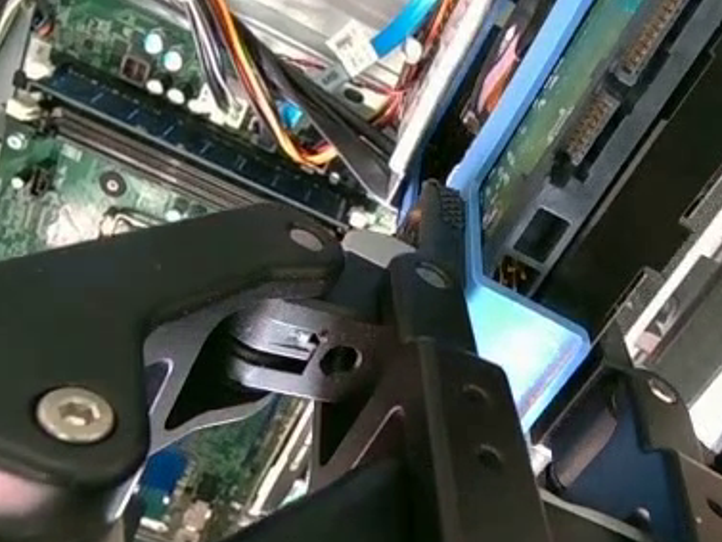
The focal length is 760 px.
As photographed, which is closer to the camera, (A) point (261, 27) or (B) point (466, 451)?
(B) point (466, 451)

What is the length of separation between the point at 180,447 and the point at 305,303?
14.11 inches

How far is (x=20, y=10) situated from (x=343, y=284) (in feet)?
0.926

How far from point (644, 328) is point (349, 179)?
0.179 metres

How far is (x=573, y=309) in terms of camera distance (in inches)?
5.37

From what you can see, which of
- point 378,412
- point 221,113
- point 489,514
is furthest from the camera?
point 221,113

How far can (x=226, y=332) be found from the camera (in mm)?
104

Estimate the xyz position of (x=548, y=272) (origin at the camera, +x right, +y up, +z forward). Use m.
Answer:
(0.035, 0.000, 0.137)

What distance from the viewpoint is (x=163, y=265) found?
0.093m

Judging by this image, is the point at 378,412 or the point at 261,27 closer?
the point at 378,412

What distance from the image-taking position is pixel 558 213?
0.438 ft

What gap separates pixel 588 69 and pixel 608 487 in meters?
0.069

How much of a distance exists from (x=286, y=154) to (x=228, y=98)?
1.18 inches

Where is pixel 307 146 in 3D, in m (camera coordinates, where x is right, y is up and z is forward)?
(-0.021, 0.050, 0.315)

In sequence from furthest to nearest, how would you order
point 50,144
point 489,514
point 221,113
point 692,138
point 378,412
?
point 50,144 > point 221,113 > point 692,138 > point 378,412 > point 489,514

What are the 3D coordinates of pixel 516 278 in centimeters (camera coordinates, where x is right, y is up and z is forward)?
(2.9, -0.1, 14.0)

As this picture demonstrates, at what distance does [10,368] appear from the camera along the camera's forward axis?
71 millimetres

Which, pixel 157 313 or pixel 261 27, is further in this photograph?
pixel 261 27

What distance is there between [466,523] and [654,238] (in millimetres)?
79

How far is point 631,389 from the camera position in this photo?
11.7 centimetres

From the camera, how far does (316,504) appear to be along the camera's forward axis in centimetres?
7.4

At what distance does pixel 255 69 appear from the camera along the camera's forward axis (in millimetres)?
280

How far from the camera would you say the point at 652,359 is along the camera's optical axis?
19.9 centimetres
